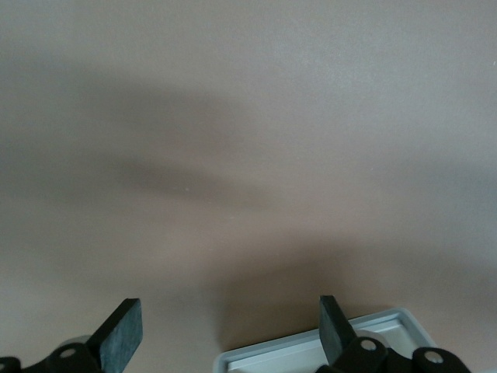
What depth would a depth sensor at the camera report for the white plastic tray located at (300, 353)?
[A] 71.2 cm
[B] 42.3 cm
[B] 42.3 cm
